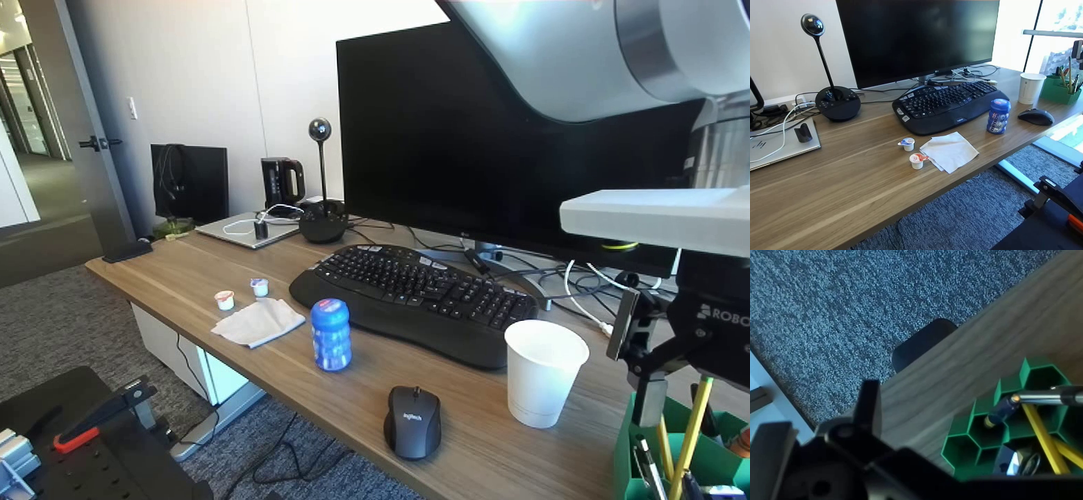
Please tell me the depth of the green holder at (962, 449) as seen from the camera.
Estimated at 28.4 cm.
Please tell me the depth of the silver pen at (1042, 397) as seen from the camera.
Estimated at 21.6 cm.
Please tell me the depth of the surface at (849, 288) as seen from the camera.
Estimated at 105.9 cm.
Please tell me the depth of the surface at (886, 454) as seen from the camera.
Estimated at 9.9 cm.
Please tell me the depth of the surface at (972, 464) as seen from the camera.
Estimated at 27.4 cm.
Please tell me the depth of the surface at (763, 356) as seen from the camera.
Estimated at 115.3 cm.
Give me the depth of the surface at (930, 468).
Depth: 9.3 cm.
